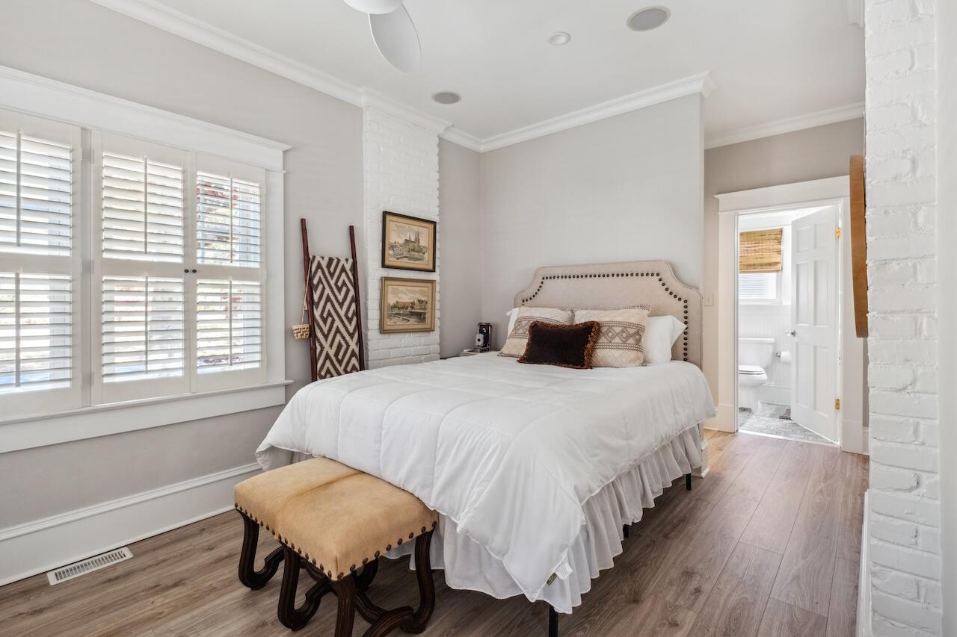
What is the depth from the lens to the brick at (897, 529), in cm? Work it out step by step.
Opposite edges: (870, 524), (918, 537)
Real size across the line of sight ≈ 14.2 cm
Size in pixels = √((918 - 870)² + (537 - 524)²) = 50 px
Focal length ≈ 430 px
Distance = focal length × real size / size in pixels = 430 × 14.2 / 50 = 122.1 cm
